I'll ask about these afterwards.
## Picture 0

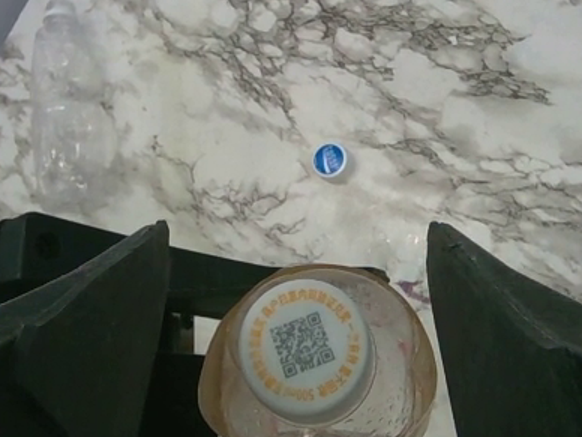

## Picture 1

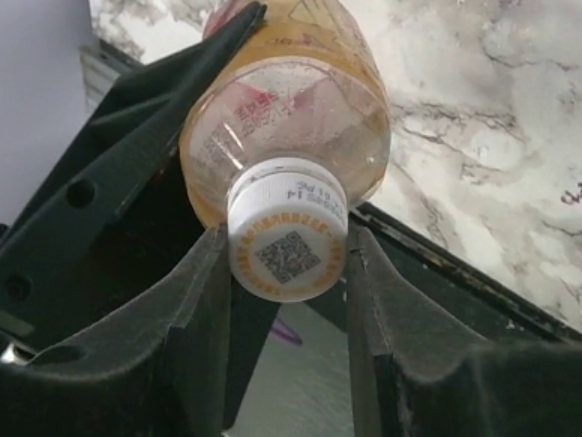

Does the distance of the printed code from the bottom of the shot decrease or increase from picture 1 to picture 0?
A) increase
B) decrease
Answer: B)
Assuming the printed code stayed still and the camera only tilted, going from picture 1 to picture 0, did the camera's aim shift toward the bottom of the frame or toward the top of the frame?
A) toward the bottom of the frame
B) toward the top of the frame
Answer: B)
